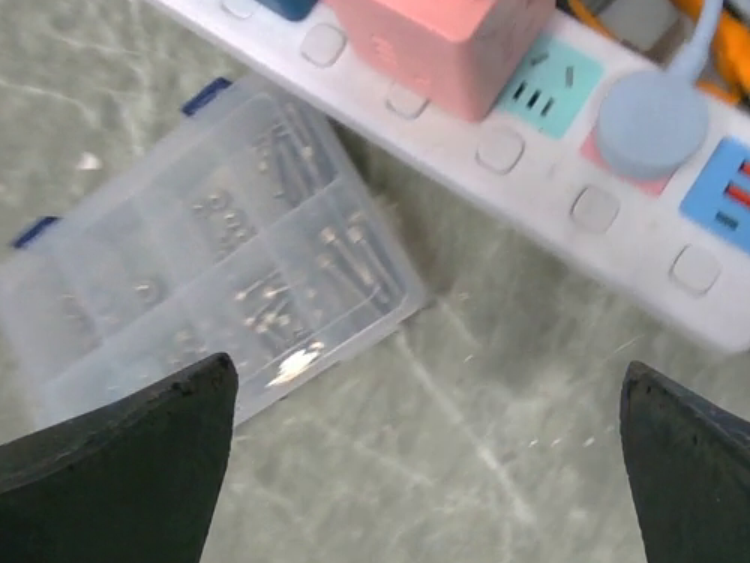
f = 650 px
<question>Measuring the gap starting at the gripper and ending at the round light-blue plug at (650, 123), which direction would the ruler point, from the camera's view, left or right?</question>
<answer>right</answer>
<question>Which way, left or right in the camera view, would the power strip at (525, 179) need to slide to close the horizontal gap with the round light-blue plug at (650, 123)?</question>
<answer>right</answer>
